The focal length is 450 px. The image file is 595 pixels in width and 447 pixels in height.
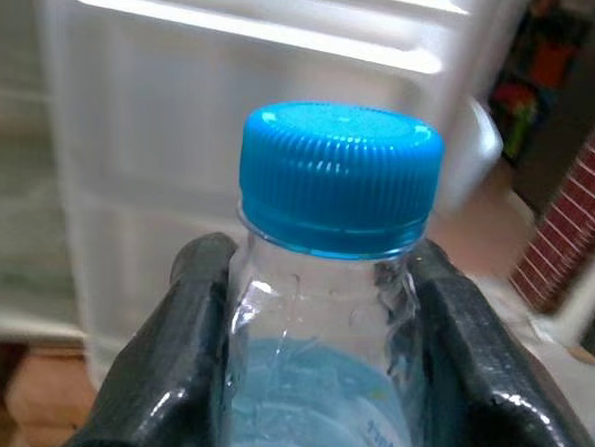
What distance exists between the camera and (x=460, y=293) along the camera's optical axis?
2.87 inches

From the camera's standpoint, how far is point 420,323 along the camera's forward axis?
7.7 cm

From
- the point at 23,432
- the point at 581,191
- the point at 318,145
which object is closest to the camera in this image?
the point at 318,145

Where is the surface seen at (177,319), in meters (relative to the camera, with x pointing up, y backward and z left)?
(-0.014, -0.065, 0.018)

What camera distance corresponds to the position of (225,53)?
400 millimetres

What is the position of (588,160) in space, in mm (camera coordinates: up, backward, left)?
(182, -1333, -840)

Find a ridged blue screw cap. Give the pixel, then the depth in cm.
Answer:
[339, 176], 6.1 cm

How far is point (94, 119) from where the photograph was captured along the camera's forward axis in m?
0.452

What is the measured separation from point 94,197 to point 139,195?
46 mm

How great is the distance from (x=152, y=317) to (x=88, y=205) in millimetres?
463

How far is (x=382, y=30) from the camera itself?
0.357m

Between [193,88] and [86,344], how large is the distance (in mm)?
397

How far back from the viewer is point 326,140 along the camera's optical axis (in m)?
0.062

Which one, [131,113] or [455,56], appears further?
[131,113]

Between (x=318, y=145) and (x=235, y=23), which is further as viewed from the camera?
(x=235, y=23)

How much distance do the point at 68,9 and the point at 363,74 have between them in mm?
256

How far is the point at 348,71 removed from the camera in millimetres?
395

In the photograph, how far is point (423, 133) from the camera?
7.0 cm
